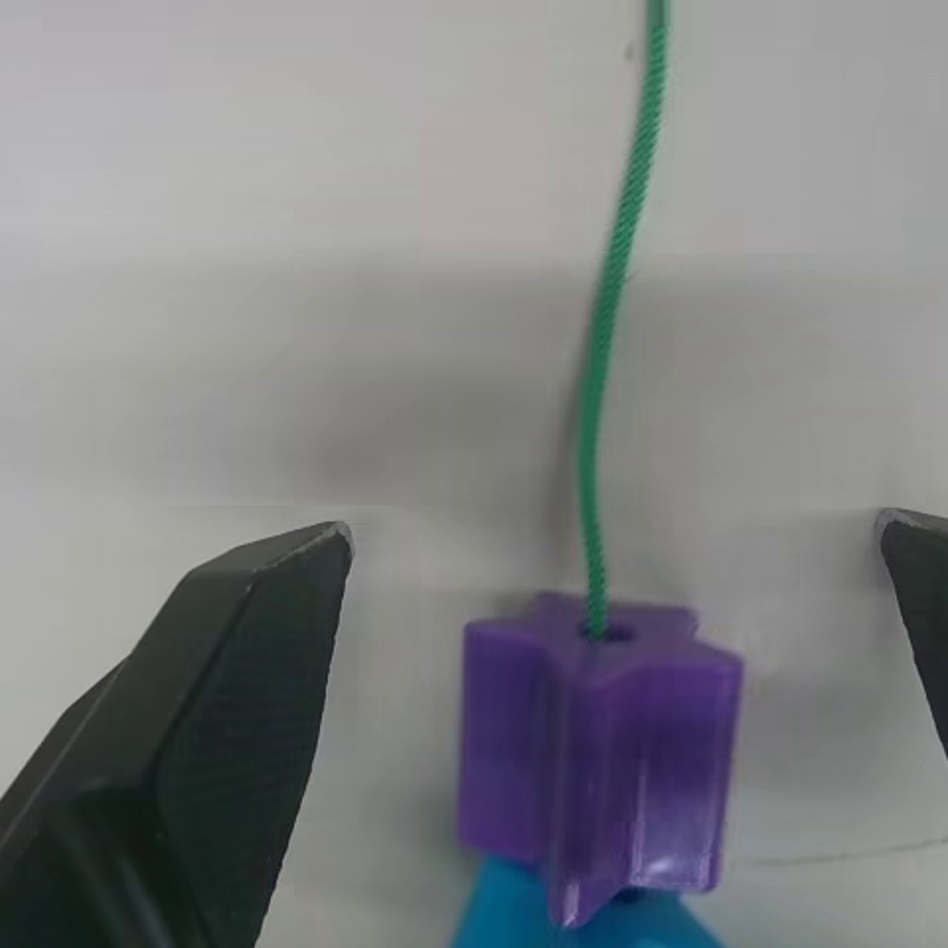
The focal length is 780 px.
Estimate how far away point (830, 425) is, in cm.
10.1
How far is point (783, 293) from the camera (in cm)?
9.9
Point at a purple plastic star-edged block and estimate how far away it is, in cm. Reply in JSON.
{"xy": [597, 741], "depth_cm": 8.1}
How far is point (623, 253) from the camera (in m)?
0.099
